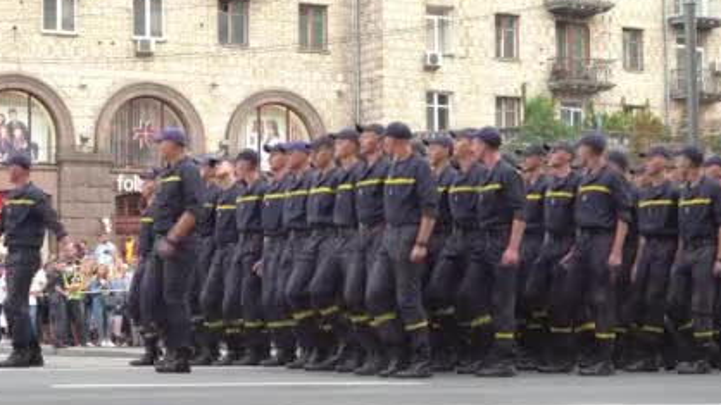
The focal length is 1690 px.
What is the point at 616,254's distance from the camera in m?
15.9

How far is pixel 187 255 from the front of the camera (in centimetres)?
1448

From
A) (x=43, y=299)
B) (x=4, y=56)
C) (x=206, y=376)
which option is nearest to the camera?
(x=206, y=376)

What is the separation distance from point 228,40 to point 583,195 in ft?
112

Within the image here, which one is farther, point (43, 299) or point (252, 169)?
point (43, 299)

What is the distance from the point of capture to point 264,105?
50.2 meters

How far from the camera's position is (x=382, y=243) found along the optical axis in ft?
48.2

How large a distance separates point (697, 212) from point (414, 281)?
3678 mm

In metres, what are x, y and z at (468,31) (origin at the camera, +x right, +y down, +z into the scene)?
(3.36, -5.33, 52.82)

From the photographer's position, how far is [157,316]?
1450 centimetres

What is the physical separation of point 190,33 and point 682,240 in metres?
33.2

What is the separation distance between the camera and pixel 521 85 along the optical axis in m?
54.0

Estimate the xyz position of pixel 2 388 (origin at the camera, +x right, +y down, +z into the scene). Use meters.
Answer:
(-2.47, 1.29, 11.61)

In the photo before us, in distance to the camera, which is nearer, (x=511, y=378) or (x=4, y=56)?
(x=511, y=378)

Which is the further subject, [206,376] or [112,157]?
[112,157]

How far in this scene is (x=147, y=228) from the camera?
1528cm

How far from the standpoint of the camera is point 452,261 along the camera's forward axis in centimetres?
1533

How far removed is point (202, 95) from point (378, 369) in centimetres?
3448

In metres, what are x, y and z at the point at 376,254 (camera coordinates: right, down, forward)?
(0.14, 0.45, 14.76)

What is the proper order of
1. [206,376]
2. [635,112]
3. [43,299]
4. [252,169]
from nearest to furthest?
[206,376] → [252,169] → [43,299] → [635,112]

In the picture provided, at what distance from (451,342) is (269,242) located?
80.8 inches

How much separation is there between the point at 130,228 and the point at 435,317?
33.1 m

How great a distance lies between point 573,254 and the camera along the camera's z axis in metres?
16.0
